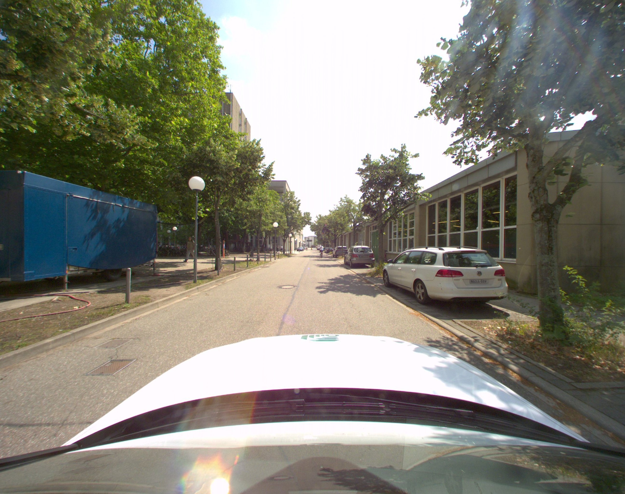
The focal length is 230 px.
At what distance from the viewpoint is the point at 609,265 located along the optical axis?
701 cm

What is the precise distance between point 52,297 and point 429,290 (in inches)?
364

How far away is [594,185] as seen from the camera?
700 centimetres

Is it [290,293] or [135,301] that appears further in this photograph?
[290,293]

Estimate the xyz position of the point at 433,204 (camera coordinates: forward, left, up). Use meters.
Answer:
(14.90, -7.43, 2.56)

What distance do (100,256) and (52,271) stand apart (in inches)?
55.4

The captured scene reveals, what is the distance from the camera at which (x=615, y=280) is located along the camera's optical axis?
6.35 metres

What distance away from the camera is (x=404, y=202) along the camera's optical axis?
11.9 m

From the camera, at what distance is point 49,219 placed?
6030mm

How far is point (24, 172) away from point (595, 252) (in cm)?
1550

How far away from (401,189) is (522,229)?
5443mm

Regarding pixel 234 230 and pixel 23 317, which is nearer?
pixel 23 317

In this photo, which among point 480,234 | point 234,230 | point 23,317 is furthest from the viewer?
point 234,230

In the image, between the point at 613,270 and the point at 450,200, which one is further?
the point at 450,200

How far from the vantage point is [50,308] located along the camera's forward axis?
4.86m

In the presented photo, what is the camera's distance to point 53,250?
241 inches

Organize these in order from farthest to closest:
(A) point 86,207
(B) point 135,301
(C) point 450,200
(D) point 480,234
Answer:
1. (C) point 450,200
2. (D) point 480,234
3. (A) point 86,207
4. (B) point 135,301

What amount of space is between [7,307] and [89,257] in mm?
2516

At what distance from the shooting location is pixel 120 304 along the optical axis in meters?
5.38

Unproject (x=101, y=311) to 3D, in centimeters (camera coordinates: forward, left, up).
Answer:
(485, 447, -134)

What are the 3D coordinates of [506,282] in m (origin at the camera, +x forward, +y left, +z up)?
(5.35, -4.32, -0.83)

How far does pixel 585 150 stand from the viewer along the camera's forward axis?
11.7 feet

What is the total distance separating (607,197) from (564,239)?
1.81m
